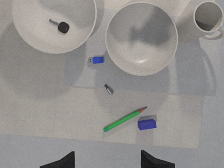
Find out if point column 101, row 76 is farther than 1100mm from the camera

no

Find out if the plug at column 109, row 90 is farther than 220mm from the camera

yes

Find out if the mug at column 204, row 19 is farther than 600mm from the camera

no

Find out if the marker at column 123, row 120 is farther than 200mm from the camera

yes

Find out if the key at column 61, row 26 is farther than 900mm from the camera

no

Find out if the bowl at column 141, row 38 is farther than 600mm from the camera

no

